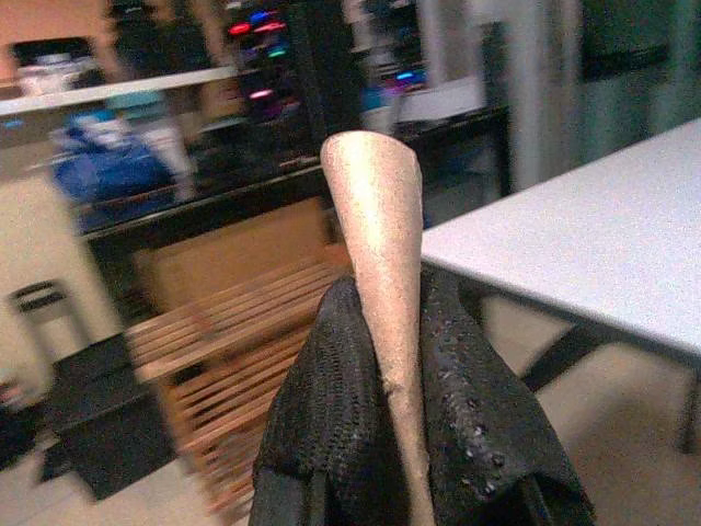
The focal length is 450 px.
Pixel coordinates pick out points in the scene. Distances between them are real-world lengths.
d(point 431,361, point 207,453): 108.2 centimeters
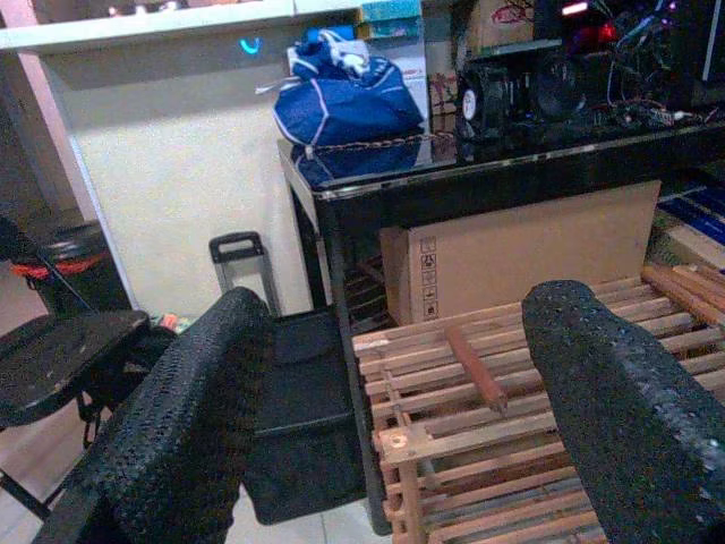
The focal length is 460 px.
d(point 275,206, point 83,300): 50.0 centimeters
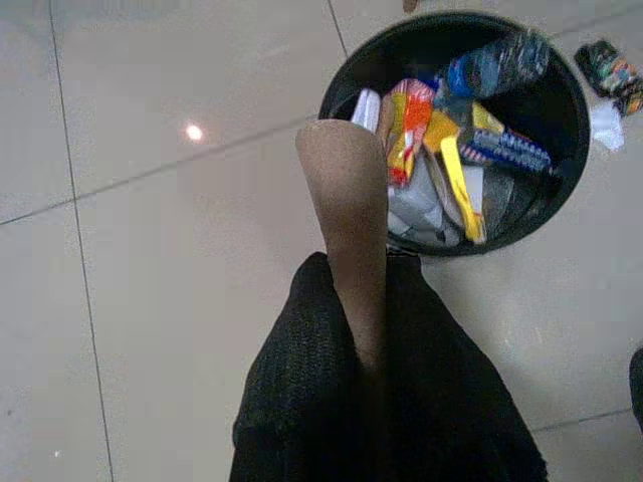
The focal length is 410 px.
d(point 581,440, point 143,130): 81.4 centimeters
